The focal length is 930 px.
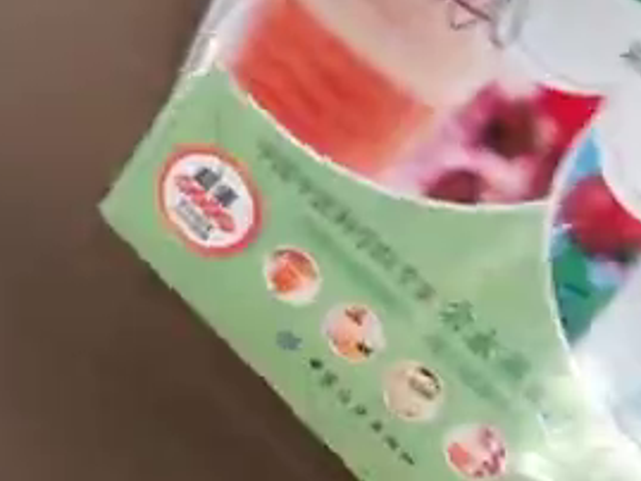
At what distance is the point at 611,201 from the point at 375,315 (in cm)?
6.9

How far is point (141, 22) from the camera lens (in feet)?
0.95

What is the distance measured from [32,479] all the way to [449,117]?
0.900ft

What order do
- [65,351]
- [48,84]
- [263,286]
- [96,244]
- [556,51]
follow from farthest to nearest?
1. [65,351]
2. [96,244]
3. [48,84]
4. [263,286]
5. [556,51]

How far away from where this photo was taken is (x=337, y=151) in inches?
9.07

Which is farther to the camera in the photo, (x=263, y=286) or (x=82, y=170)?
(x=82, y=170)

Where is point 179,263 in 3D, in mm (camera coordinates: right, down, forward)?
(-41, 7, 268)

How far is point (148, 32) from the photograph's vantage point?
0.29 meters

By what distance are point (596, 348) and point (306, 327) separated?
0.08m

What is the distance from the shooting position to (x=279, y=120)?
0.770ft

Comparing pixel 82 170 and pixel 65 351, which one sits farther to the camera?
pixel 65 351

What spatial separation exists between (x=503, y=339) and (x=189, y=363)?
14.3cm

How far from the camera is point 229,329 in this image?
0.27 metres

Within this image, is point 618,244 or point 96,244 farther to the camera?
point 96,244

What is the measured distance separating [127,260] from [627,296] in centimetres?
18.1

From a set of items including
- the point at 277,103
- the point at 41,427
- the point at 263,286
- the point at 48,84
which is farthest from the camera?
the point at 41,427

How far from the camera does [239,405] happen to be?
1.104ft

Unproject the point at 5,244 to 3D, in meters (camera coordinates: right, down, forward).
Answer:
(-0.122, 0.001, 0.348)

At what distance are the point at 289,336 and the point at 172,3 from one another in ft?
0.36

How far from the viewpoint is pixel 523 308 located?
0.23 metres

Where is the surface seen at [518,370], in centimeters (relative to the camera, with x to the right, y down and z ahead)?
(4.8, 3.2, 23.2)

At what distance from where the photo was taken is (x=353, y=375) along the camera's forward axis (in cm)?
25.5

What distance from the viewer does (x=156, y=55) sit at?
29.2 centimetres
